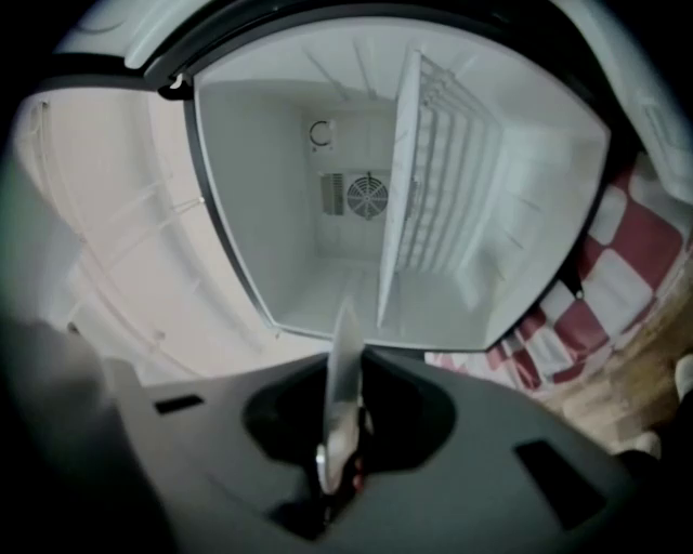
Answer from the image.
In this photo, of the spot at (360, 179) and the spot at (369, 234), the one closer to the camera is the spot at (360, 179).
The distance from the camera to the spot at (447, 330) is 274 millimetres.
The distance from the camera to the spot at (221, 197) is 138 millimetres.
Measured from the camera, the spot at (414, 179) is 274 millimetres away.
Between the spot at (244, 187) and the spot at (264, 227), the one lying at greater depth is the spot at (264, 227).
